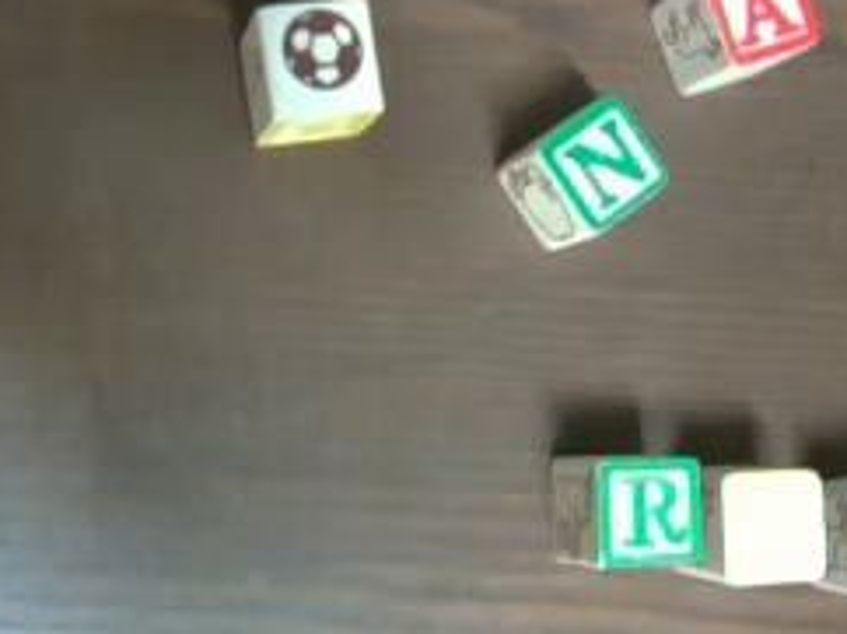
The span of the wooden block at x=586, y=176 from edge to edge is 3.9 cm.
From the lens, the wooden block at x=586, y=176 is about 30.5 cm away.
